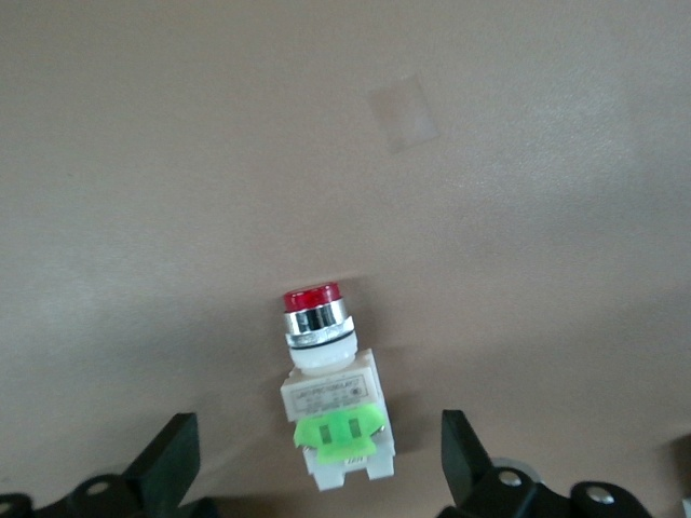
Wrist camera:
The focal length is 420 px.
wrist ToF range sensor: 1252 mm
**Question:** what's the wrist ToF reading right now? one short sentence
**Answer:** The wrist ToF sensor reads 1252 mm.

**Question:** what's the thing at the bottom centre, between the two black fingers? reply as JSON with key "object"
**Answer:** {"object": "push button switch"}

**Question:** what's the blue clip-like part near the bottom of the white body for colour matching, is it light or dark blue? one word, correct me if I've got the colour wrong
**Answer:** Green

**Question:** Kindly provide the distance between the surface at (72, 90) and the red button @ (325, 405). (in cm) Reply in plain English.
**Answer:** Estimated: 17.7 cm.

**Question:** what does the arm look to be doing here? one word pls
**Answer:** Grasping

